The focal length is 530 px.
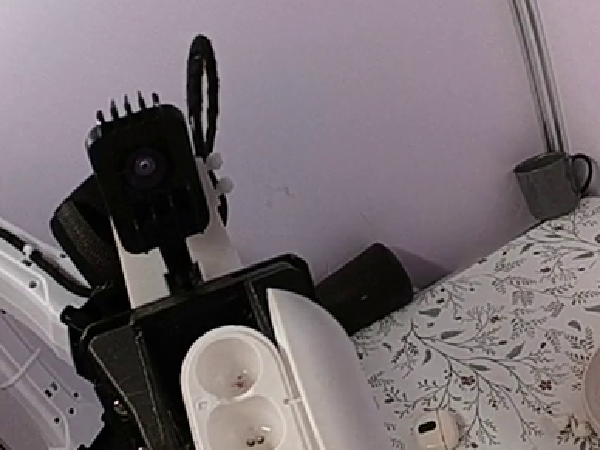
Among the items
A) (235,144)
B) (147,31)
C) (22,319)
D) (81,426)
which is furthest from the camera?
(235,144)

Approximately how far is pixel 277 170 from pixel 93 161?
537 millimetres

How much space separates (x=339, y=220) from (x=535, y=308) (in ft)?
0.981

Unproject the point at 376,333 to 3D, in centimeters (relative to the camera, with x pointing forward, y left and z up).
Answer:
(70.3, -10.3, -14.8)

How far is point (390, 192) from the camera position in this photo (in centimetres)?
76.1

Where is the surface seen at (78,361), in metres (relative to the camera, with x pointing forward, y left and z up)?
(0.325, 0.150, -0.088)

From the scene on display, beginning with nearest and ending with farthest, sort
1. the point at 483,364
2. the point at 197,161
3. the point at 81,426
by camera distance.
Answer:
the point at 197,161 < the point at 81,426 < the point at 483,364

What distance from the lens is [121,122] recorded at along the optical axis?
174 mm

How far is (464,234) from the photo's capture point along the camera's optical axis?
81.8cm

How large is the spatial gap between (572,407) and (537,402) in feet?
0.128

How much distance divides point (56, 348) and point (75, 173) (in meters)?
0.352

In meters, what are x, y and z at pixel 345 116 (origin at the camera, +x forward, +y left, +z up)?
(0.710, -0.061, 0.148)

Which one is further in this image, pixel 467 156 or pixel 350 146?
pixel 467 156

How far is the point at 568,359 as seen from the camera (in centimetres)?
51.0

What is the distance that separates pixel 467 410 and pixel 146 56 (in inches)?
21.92

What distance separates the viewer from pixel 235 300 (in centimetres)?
20.0

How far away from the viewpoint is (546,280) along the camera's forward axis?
0.643m

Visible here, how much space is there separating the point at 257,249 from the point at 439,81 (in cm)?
35.7

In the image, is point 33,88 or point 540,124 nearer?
point 33,88

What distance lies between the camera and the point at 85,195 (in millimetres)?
266

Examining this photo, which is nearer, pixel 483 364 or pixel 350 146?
pixel 483 364

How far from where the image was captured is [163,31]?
61.3 cm

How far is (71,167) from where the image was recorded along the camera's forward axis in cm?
62.9
